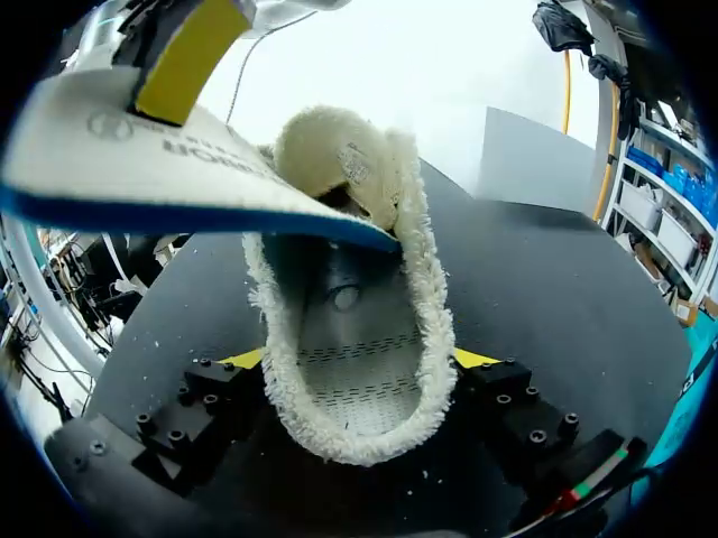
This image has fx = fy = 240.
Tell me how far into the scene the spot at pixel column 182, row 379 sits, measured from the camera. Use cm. 9.8 cm.
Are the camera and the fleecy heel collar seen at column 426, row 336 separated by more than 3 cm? Yes.
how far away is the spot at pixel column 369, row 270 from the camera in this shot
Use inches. 6.3 in.
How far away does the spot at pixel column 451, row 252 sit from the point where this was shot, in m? 0.200 m.
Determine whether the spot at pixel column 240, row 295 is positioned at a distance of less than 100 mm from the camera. No.
